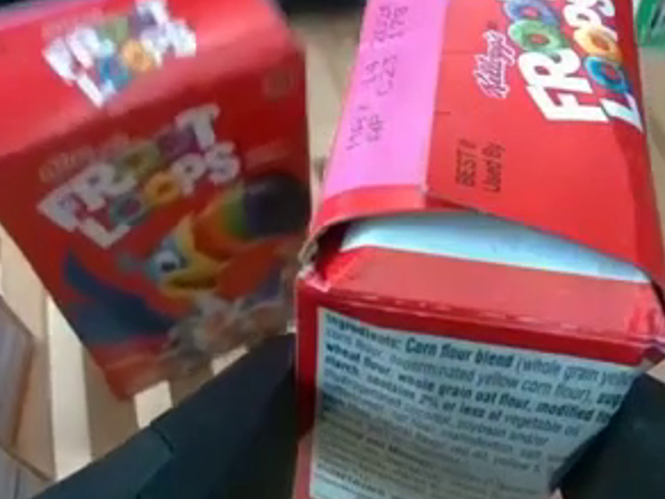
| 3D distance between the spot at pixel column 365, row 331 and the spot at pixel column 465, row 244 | 14 millimeters |
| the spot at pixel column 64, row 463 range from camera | 233 millimeters |
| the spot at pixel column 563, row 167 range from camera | 76 millimeters |
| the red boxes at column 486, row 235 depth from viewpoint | 75 millimeters |
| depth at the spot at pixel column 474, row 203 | 72 millimeters |
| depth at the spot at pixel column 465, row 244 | 74 millimeters |
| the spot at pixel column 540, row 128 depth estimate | 79 millimeters |
